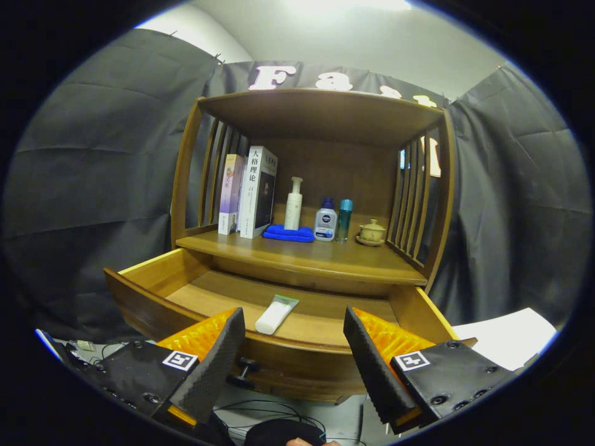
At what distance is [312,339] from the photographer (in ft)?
0.928

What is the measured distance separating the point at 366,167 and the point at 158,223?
3.050 ft

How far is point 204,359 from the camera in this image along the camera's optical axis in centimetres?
6.6

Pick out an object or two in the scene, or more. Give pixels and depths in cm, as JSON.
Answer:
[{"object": "saucer", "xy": [370, 243], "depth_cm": 56.1}, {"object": "folded blue cloth", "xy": [288, 233], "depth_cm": 53.8}, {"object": "small white-and-blue bottle", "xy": [325, 221], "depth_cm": 56.9}, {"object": "countertop", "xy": [300, 255], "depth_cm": 40.9}, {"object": "white pump bottle", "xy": [294, 204], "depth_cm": 58.7}]

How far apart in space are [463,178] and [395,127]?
866mm

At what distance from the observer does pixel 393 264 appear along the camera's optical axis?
1.277ft

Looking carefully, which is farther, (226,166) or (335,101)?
(226,166)

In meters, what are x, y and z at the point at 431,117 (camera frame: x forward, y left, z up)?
(0.302, -0.281, 0.262)

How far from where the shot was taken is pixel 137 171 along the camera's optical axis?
0.703m

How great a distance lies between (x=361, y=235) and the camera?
0.586 m

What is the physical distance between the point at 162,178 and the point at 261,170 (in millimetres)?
649

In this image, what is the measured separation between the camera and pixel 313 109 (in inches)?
15.74

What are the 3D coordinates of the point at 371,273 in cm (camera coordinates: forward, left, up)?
(33.4, -13.2, -10.2)

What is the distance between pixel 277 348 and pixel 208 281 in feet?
1.171

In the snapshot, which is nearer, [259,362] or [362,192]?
[259,362]

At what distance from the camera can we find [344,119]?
438 mm

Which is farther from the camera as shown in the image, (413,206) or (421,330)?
(413,206)

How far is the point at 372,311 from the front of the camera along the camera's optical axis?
0.372 metres
